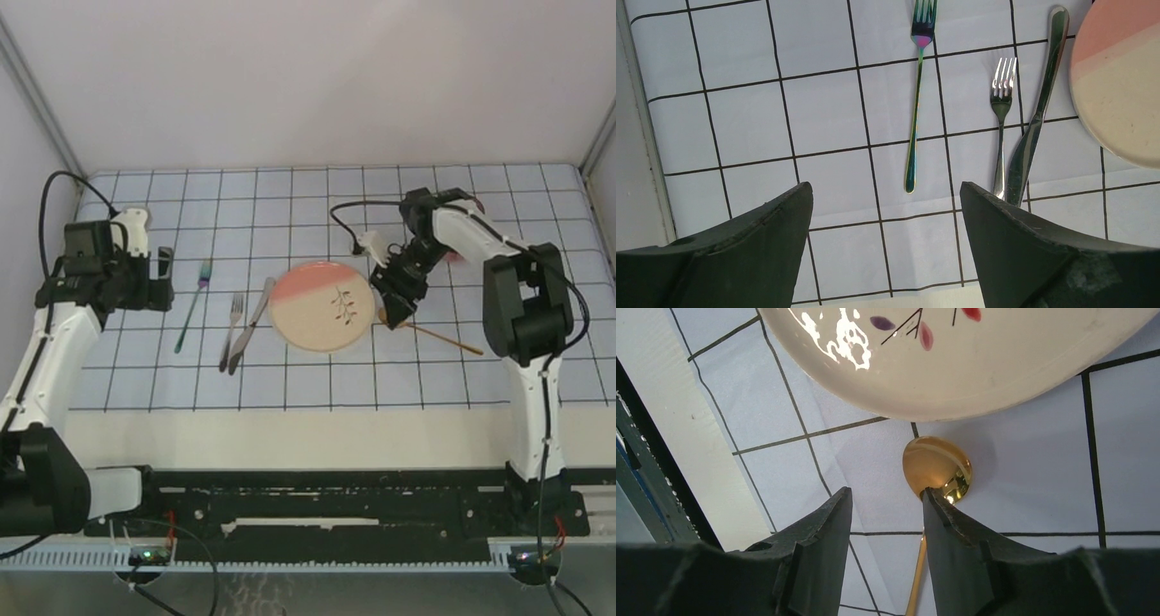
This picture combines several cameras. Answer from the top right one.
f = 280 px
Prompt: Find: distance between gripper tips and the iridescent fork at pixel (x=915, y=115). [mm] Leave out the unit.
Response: 154

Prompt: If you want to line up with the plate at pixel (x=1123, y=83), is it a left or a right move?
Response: right

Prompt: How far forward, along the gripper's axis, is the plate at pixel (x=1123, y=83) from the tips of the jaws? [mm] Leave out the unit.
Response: 151

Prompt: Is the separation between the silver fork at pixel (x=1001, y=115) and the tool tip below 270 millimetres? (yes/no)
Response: yes

